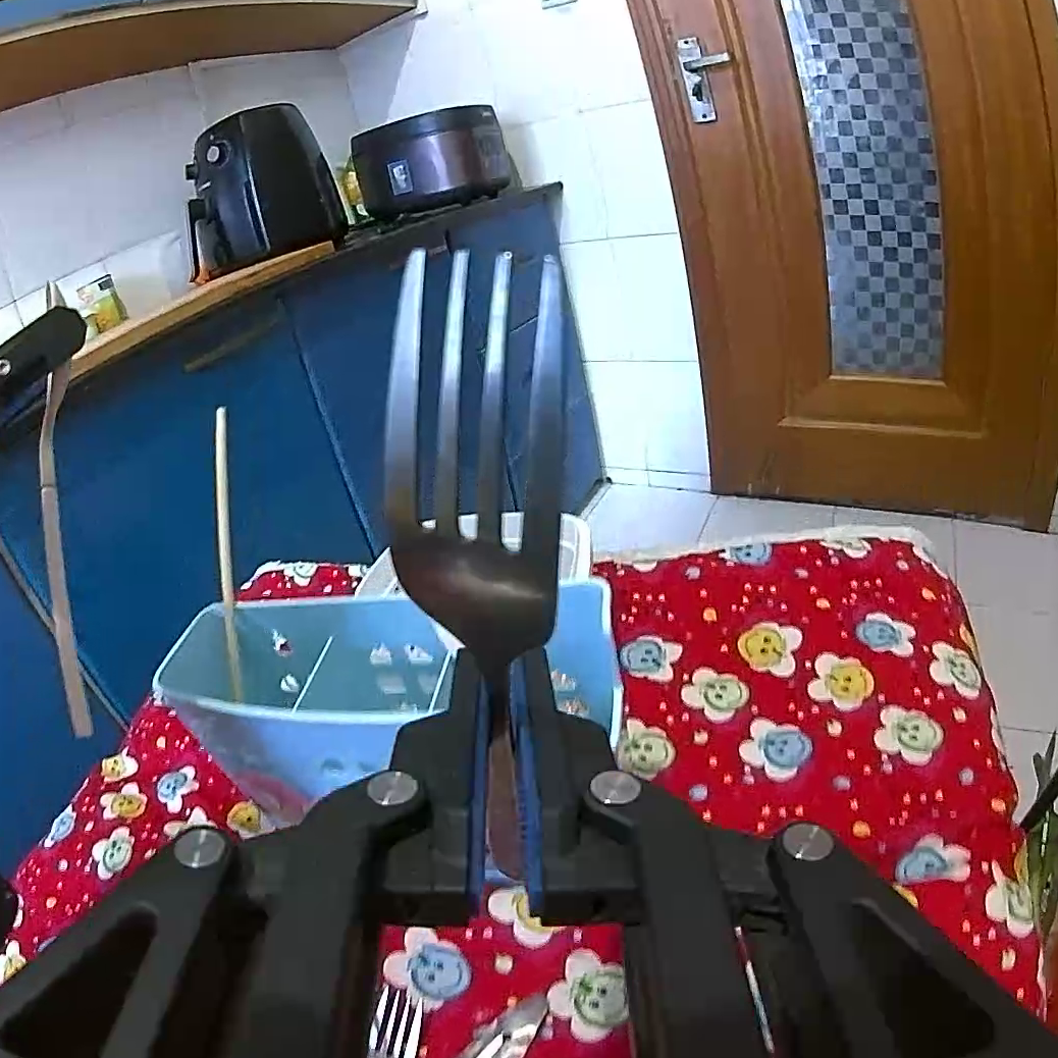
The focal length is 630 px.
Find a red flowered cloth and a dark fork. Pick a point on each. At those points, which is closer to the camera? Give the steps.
Red flowered cloth: at (796, 677), depth ≈ 31.8 cm
Dark fork: at (490, 594), depth ≈ 10.5 cm
Compare the depths: 10.5 < 31.8
Closer to the camera: dark fork
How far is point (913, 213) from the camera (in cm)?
88.4
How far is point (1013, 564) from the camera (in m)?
0.979
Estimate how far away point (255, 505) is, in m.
0.776
